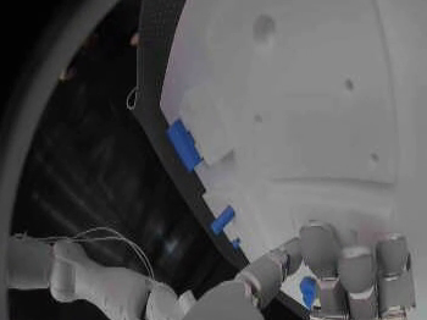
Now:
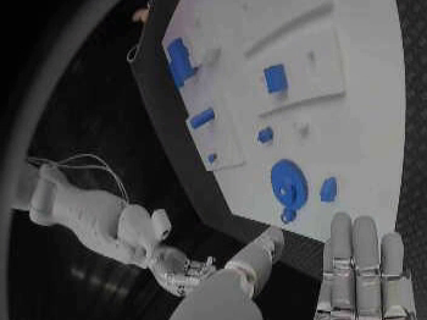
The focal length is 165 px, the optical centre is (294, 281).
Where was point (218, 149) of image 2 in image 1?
[242, 236]
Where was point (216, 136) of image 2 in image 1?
[239, 228]
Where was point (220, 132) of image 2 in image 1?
[243, 227]
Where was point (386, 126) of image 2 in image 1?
[422, 308]
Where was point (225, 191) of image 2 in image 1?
[250, 258]
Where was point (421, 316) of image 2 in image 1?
out of view
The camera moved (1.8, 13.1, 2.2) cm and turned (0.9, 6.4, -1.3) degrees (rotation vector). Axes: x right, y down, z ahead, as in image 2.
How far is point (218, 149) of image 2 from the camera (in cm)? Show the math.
Same point in image 1: (242, 236)
Lens distortion: too large to triangulate
Depth by eye ≈ 24.4 cm
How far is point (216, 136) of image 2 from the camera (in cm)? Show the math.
Same point in image 1: (239, 228)
Lens distortion: too large to triangulate
Depth by eye ≈ 22.3 cm
